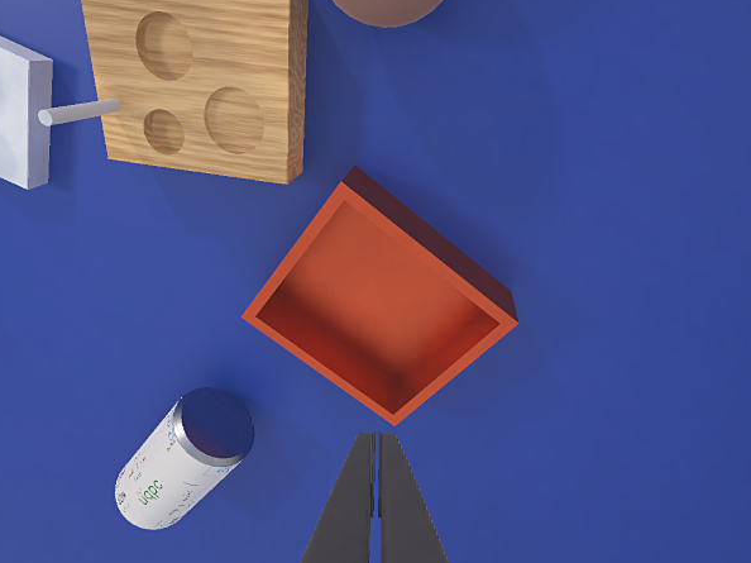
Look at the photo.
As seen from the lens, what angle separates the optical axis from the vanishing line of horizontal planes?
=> 62°.
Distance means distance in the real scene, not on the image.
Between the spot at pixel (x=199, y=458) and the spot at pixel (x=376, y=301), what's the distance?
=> 16.6 cm.
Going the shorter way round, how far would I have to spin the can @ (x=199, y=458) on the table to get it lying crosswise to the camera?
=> 50°.
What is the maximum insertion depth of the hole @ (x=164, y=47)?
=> 0.8 cm.
